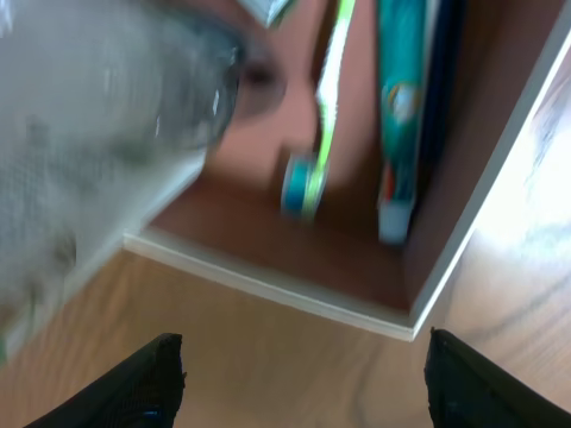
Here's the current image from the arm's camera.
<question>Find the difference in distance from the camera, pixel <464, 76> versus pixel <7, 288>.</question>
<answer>It's 10.1 centimetres deeper.</answer>
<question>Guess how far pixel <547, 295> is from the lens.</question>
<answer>I'd estimate 23.6 centimetres.</answer>
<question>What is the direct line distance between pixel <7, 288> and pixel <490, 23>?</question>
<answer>Roughly 22.0 centimetres in a straight line.</answer>
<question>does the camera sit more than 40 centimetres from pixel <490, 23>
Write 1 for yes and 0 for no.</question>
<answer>0</answer>
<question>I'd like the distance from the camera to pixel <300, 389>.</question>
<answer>It's 31.2 centimetres away.</answer>
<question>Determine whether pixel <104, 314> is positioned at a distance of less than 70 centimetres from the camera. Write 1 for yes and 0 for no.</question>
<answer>1</answer>
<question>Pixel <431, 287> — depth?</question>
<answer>15.6 centimetres from the camera.</answer>
